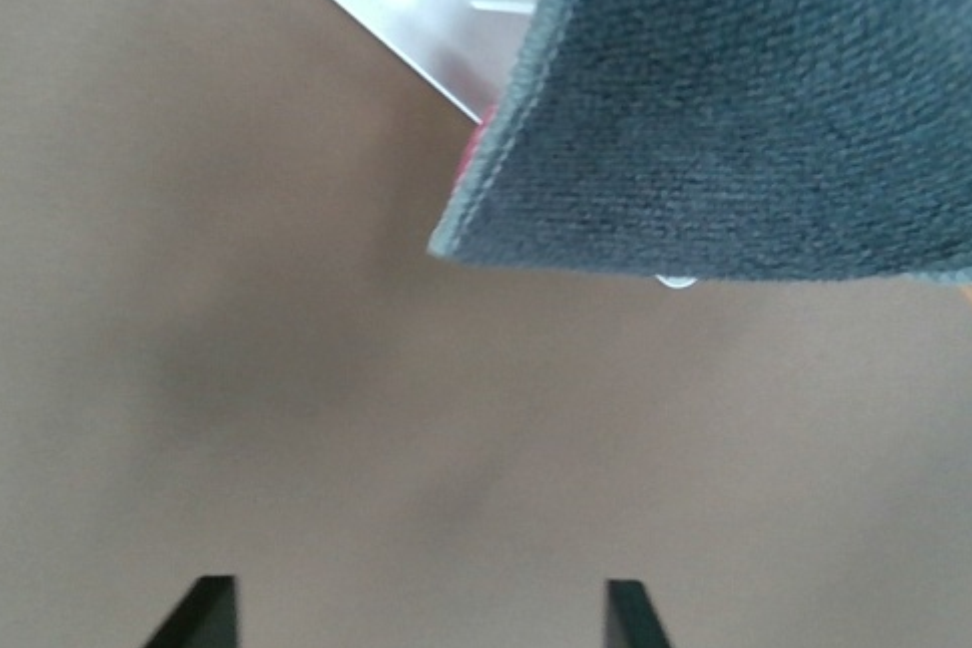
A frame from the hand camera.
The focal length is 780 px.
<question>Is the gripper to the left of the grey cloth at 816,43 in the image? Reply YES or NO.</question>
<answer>YES</answer>
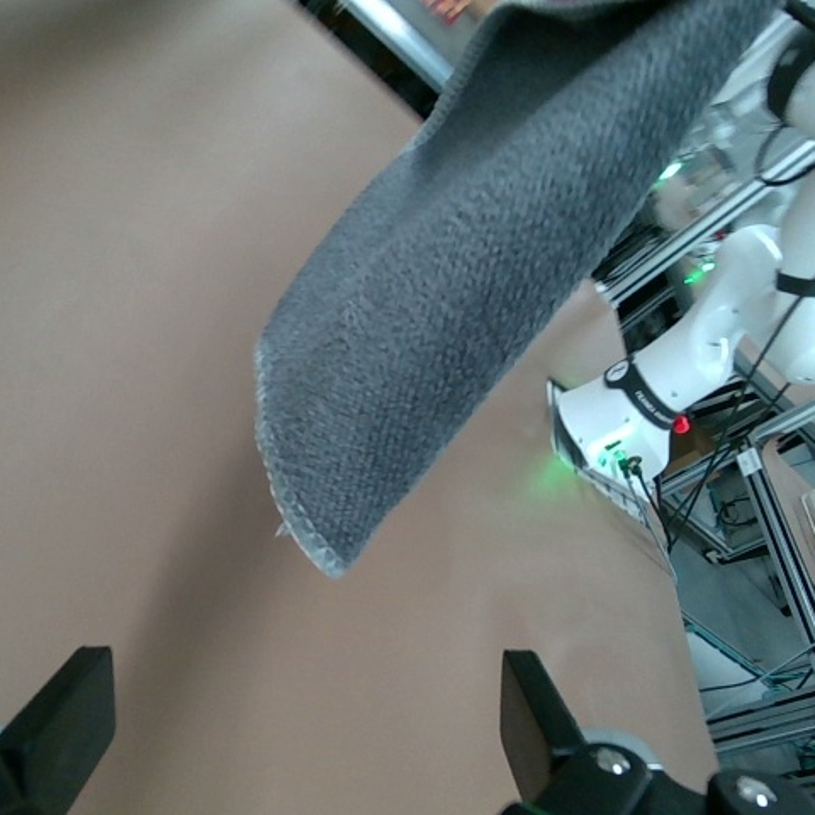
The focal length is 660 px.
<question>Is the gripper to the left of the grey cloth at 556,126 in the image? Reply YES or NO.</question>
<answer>YES</answer>
